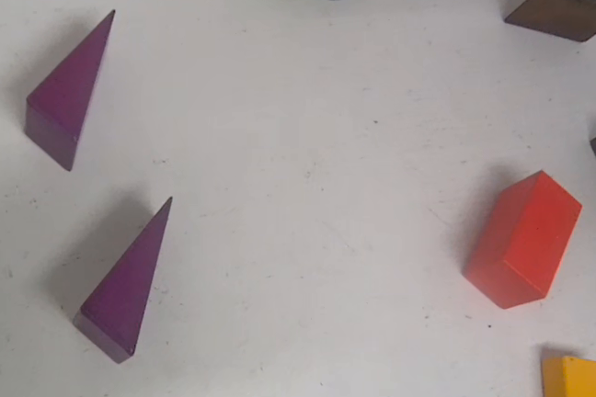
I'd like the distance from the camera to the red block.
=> About 12 inches.
